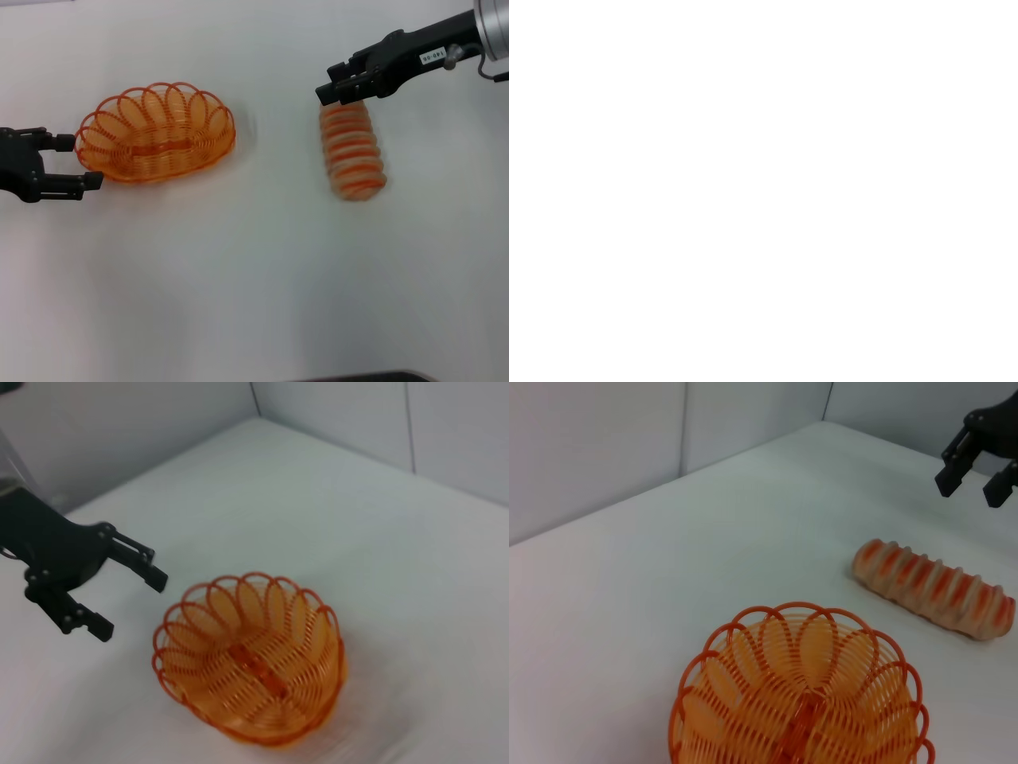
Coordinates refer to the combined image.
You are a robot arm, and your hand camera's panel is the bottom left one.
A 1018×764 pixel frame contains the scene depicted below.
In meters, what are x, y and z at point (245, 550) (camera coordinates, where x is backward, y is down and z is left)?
(-0.545, -0.026, 0.015)

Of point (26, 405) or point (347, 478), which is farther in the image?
point (26, 405)

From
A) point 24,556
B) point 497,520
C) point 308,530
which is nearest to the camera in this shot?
point 24,556

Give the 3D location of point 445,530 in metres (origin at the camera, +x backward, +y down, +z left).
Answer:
(-0.472, -0.043, -0.180)

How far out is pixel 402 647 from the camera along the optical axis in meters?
0.384

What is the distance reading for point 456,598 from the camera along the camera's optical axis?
0.405 metres

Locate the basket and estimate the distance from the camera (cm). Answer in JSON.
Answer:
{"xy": [252, 656], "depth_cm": 41.2}

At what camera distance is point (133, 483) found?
77.3 centimetres

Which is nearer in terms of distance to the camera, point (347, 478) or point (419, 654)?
point (419, 654)

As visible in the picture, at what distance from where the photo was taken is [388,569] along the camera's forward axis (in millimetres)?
453

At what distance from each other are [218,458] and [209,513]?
156mm

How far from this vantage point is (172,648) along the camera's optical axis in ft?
1.334

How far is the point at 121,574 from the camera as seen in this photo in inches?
23.03

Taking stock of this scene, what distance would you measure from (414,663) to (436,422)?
0.258m

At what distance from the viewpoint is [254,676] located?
397 millimetres

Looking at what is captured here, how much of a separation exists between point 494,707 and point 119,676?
12.54 inches

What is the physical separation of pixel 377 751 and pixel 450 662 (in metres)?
0.090

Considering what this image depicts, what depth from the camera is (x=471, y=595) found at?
0.403 meters
